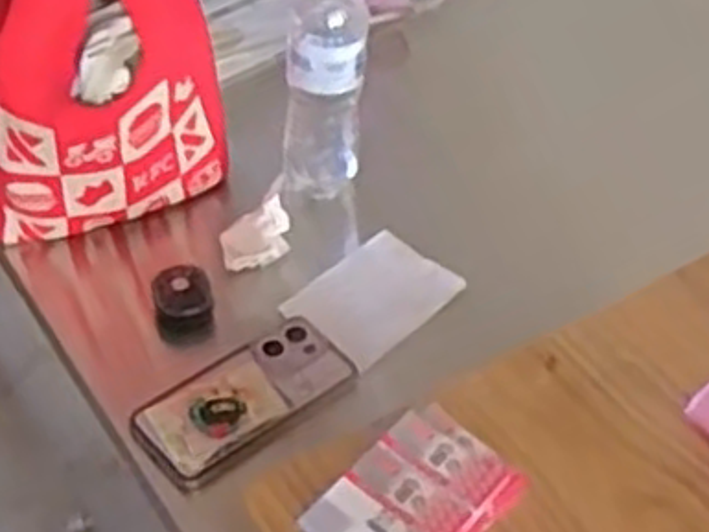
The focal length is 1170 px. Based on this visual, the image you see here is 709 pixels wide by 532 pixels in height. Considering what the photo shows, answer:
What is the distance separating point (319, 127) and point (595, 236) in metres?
0.472

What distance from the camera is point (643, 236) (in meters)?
1.368

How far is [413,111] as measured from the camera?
4.223ft

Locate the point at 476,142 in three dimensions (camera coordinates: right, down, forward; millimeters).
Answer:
(137, -139, 1315)

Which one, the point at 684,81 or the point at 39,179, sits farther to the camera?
the point at 684,81

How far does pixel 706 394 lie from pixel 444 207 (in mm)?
561

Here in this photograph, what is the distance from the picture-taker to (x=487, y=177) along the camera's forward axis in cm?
132.8

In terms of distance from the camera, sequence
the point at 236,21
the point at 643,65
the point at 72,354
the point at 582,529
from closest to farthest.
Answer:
the point at 582,529, the point at 72,354, the point at 236,21, the point at 643,65

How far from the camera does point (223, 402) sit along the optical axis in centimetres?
84.7

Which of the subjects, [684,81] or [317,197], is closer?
[317,197]

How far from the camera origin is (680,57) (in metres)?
1.325

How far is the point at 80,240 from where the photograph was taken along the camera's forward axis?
0.994 metres

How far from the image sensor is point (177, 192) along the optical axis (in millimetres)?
1006

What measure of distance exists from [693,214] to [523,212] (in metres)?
0.203

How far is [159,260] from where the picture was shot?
1002 mm

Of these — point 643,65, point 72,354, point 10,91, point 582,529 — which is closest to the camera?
point 582,529

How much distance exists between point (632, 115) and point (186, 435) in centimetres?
73.0

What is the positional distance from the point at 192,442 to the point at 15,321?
2.858 feet

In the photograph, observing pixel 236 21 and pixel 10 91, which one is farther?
pixel 236 21

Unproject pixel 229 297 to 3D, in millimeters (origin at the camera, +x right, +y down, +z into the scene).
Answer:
(-104, 26, 968)

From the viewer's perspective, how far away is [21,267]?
990mm

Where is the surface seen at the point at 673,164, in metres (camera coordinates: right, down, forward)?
(0.372, -0.118, 1.364)

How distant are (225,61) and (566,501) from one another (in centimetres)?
59.2
